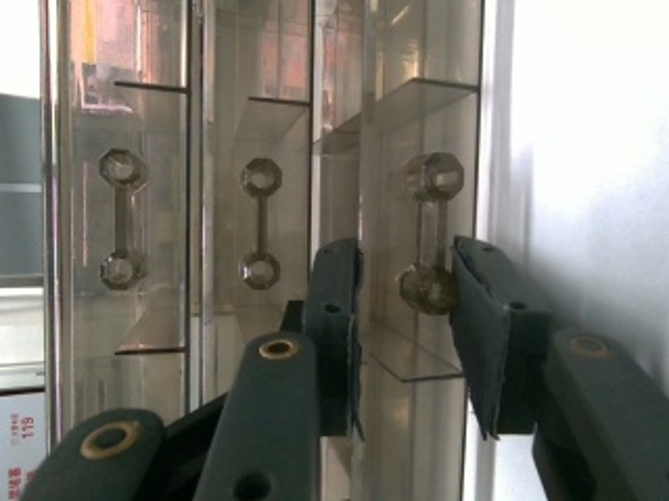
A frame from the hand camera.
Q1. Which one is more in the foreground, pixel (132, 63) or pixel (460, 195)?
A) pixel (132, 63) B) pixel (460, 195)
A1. B)

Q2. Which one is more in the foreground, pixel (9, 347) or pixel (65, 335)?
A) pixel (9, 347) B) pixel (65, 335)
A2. B)

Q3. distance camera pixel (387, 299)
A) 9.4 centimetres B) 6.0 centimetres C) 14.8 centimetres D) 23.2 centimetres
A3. A)

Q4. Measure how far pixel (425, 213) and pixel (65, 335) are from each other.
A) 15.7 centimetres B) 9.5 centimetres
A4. B)

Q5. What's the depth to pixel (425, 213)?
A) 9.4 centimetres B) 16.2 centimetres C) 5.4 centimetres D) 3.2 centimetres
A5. A)

